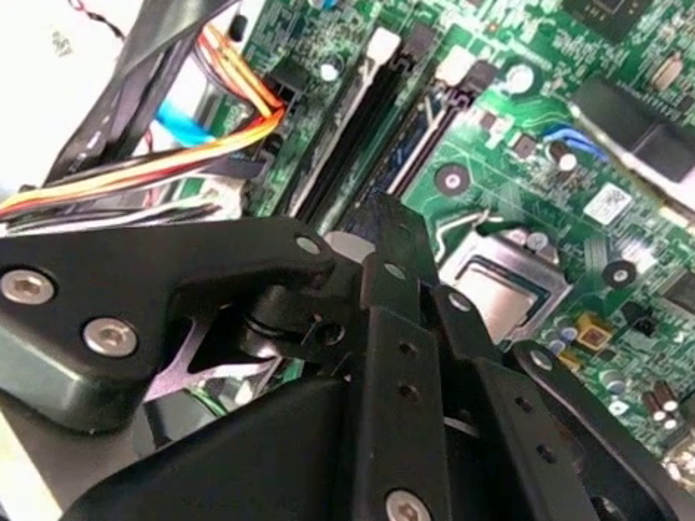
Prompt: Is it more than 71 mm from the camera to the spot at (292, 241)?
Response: yes

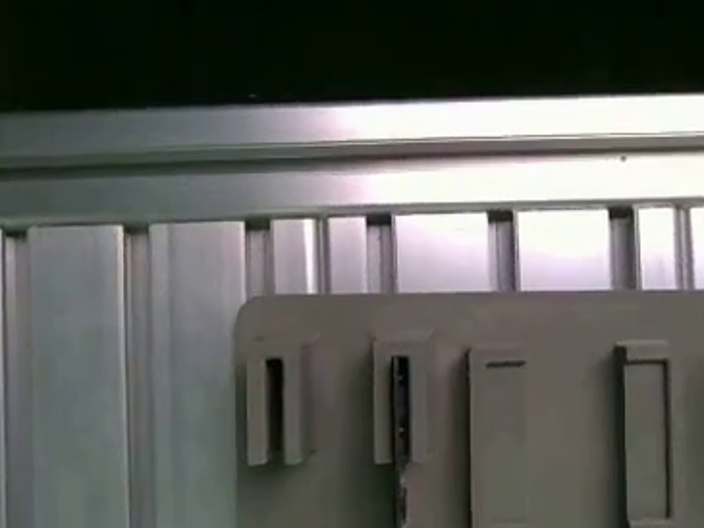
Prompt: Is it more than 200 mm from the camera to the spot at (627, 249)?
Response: yes

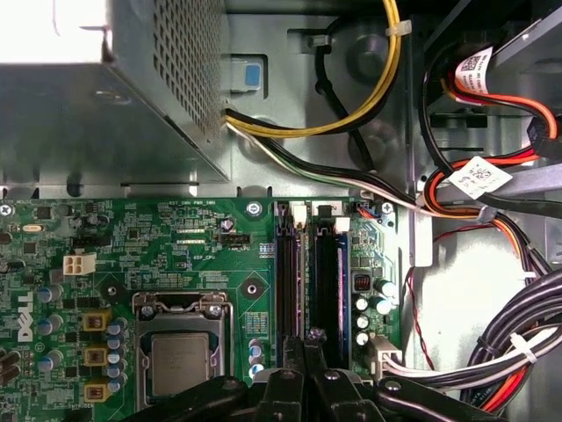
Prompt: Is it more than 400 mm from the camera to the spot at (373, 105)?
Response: no

